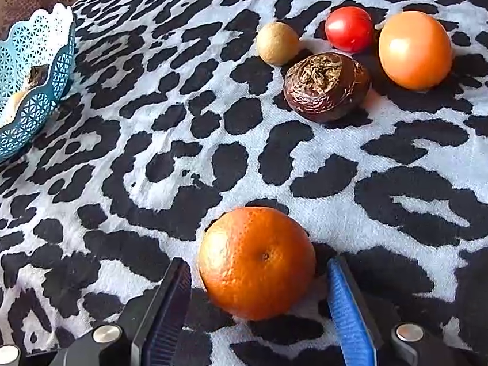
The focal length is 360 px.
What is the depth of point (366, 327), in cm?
7.5
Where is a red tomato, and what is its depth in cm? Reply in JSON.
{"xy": [350, 28], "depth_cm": 17.9}
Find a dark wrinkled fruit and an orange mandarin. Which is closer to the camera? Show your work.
Dark wrinkled fruit: pixel (325, 86), depth ≈ 15.7 cm
Orange mandarin: pixel (256, 263), depth ≈ 10.3 cm
Compare the depths: 10.3 < 15.7
Closer to the camera: orange mandarin
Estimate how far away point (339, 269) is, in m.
0.10
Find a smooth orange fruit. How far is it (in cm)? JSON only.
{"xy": [415, 49], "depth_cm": 14.1}
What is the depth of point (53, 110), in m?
0.27
